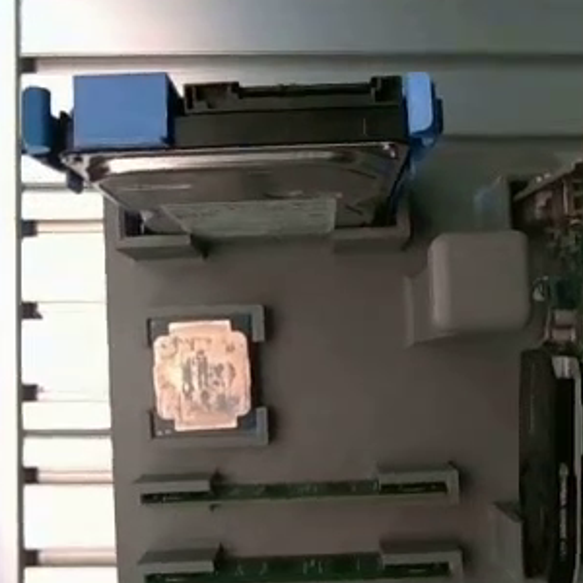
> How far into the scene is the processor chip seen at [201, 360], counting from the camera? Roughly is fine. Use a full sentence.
Along the camera's viewing axis, the processor chip seen at [201, 360] is 35 cm out.
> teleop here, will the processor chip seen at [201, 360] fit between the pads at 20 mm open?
no
